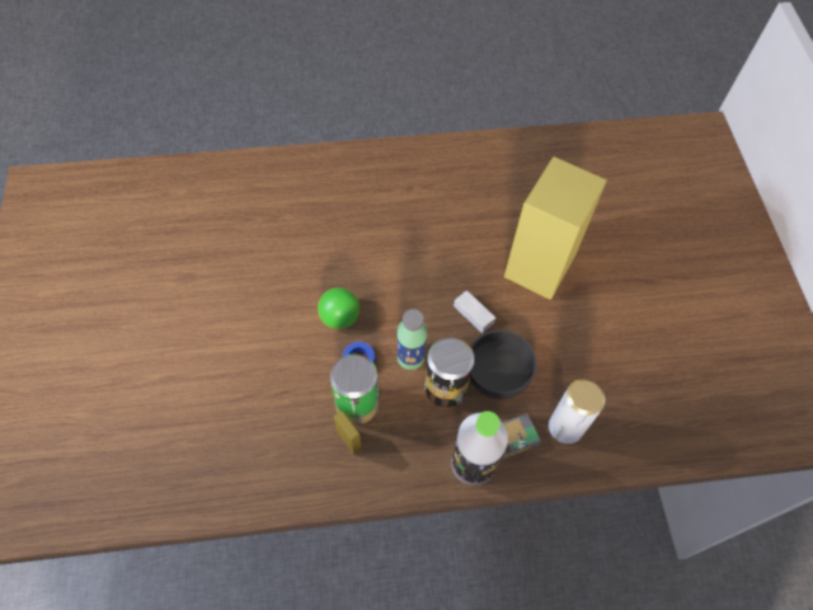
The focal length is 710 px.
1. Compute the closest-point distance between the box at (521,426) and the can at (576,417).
2.5 cm.
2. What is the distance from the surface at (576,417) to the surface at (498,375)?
17.4 cm.
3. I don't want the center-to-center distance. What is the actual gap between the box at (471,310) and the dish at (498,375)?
1.6 cm.
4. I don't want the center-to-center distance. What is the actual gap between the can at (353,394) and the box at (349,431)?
0.7 cm.
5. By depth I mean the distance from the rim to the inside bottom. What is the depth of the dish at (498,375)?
2.8 cm.
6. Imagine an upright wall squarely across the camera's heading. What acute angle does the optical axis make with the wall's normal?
61°.
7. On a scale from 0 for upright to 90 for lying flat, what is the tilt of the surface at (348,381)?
90°.
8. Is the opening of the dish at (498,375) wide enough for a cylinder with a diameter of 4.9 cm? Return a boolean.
True
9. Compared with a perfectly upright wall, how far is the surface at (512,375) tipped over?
90°.
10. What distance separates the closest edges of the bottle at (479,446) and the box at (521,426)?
0.9 cm.
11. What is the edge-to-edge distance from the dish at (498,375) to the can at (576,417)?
5.6 cm.
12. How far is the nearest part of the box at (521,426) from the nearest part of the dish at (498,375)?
3.3 cm.
